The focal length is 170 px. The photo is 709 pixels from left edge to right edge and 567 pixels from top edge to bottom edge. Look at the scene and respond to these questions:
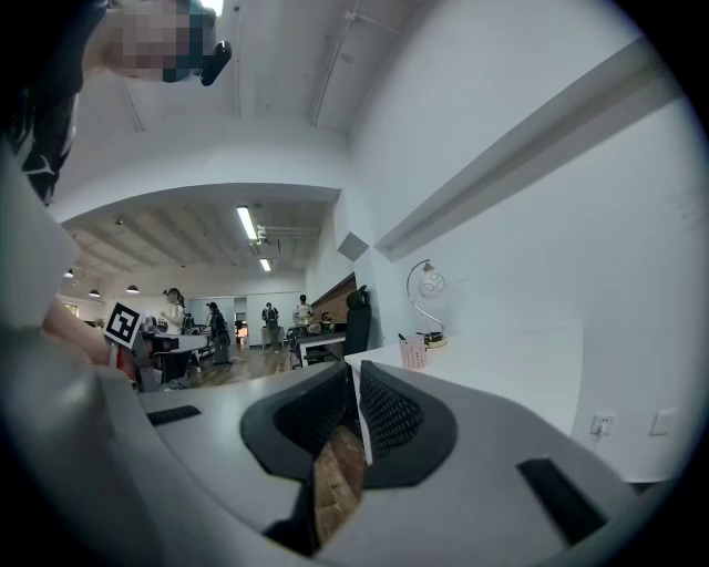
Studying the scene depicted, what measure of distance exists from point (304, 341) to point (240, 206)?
2.508 m

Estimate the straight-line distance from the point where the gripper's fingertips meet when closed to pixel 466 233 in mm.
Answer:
912

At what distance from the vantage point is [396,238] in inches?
49.47

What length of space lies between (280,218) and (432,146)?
3387mm

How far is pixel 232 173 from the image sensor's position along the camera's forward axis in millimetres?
1161

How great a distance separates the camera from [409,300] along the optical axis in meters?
1.222

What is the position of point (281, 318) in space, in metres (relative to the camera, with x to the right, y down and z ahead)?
(-2.195, 1.118, 4.732)

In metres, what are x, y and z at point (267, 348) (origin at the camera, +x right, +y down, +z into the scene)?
(-2.632, 2.022, 4.508)

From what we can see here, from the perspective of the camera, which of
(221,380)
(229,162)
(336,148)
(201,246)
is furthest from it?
(201,246)

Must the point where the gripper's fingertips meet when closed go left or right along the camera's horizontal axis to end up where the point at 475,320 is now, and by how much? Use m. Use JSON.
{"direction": "right", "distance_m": 0.620}

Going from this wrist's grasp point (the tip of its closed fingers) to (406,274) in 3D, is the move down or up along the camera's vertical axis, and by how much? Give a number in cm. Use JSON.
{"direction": "up", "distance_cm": 10.7}

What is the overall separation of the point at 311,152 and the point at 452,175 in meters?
1.534

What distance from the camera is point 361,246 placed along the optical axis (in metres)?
1.424

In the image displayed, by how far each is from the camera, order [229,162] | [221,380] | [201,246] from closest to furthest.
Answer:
[229,162]
[221,380]
[201,246]

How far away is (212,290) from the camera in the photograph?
434.0 cm

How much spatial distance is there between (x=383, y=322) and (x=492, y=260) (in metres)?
0.838

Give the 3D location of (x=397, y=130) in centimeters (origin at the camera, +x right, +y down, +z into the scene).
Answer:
(29.3, -105.4, 91.1)

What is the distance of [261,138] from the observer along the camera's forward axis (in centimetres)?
131.8

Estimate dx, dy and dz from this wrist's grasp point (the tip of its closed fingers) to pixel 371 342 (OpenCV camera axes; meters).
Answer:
(0.152, 0.482, 1.291)

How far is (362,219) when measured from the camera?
1391mm

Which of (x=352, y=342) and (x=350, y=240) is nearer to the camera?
(x=352, y=342)

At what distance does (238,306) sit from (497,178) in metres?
6.050

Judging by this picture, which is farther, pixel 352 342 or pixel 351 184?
pixel 351 184

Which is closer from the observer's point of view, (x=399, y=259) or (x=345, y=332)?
(x=399, y=259)

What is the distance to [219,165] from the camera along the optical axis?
1.127 meters

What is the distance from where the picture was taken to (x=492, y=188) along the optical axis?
576 mm

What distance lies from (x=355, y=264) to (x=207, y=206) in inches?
131.01
